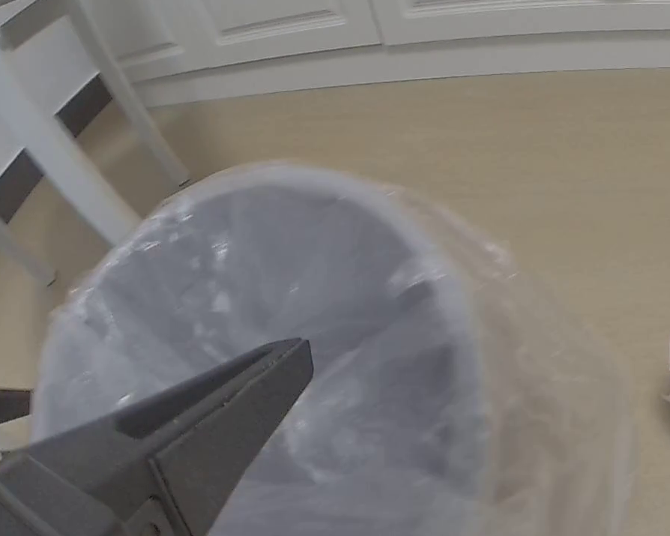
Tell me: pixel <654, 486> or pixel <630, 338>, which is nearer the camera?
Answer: pixel <654, 486>
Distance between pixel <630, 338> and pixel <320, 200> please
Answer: 31 centimeters
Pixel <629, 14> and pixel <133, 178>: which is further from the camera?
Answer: pixel <133, 178>
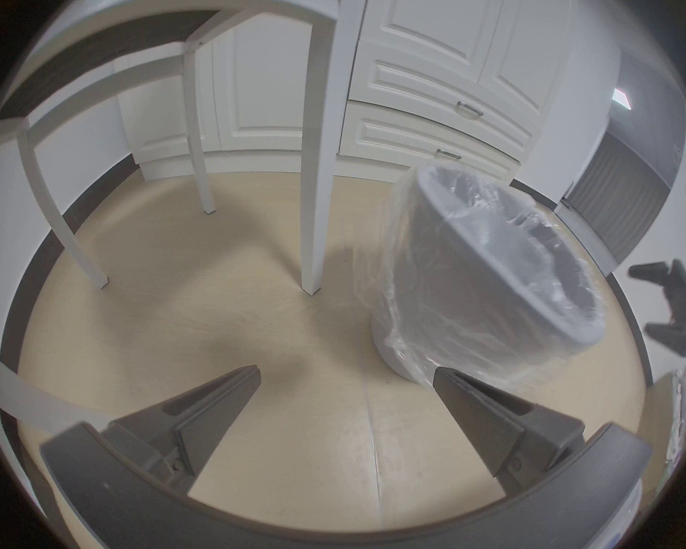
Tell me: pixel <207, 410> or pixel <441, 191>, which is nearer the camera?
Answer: pixel <207, 410>
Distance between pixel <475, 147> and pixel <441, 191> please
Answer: 73 centimeters
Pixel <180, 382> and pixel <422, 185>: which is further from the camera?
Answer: pixel <180, 382>
